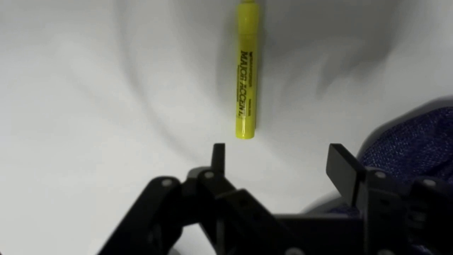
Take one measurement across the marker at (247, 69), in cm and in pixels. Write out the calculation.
Physical size ≈ 1.7 cm
Endpoints: (236, 69), (257, 69)
Size in pixels = 257 - 236 = 21 px
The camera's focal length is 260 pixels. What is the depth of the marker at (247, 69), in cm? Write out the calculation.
Depth = focal length × physical size / size in pixels = 260 × 1.7 / 21 = 21.0 cm
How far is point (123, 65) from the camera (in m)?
0.227
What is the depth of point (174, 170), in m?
0.268
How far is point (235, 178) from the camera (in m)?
0.273
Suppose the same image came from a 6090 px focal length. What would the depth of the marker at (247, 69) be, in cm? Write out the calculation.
Depth = focal length × physical size / size in pixels = 6090 × 1.7 / 21 = 493.0 cm
